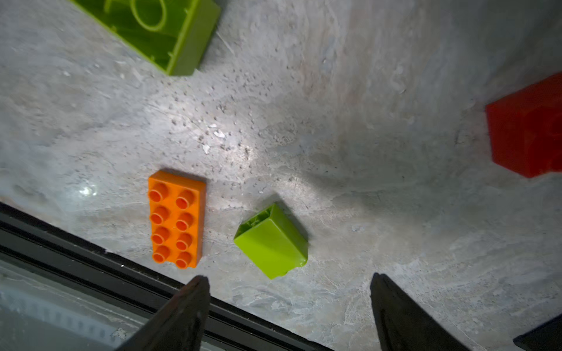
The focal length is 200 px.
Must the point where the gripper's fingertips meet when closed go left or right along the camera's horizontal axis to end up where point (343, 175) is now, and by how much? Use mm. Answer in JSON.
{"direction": "right", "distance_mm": 33}

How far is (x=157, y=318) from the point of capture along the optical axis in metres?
0.068

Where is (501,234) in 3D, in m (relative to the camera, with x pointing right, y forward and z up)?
(0.137, 0.126, -0.036)

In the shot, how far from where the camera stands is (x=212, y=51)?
96 mm

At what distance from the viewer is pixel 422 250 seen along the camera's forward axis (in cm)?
13.5

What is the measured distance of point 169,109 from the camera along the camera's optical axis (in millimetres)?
110

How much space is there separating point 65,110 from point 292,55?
134mm

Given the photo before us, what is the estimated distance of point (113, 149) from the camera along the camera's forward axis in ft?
0.399

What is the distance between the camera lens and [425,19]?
0.280ft

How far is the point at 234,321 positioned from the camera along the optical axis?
18.3 centimetres

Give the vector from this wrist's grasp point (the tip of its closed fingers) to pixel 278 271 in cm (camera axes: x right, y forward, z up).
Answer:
(-0.6, 3.5, -1.0)

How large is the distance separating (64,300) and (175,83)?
22.2cm

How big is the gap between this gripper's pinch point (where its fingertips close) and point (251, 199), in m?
0.054

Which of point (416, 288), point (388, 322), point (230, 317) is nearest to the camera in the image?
point (388, 322)

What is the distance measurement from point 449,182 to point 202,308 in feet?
0.483

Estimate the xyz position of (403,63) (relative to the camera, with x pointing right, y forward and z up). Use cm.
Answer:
(5.5, 9.2, 4.8)

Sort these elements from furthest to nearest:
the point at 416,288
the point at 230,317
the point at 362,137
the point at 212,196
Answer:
the point at 230,317
the point at 416,288
the point at 212,196
the point at 362,137

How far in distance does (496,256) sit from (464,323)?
0.068 m

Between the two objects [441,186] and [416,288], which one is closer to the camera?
[441,186]

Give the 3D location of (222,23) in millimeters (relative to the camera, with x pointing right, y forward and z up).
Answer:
(-30, 92, 65)

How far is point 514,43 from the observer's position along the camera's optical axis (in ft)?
0.283

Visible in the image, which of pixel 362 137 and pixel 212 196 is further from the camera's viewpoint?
pixel 212 196

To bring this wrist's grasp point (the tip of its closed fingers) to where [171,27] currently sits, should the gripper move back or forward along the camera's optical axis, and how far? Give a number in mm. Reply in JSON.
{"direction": "back", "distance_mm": 18}

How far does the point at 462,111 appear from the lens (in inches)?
3.88

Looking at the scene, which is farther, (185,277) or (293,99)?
(185,277)

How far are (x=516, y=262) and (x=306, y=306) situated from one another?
15.2cm

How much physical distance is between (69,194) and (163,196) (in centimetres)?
8.2
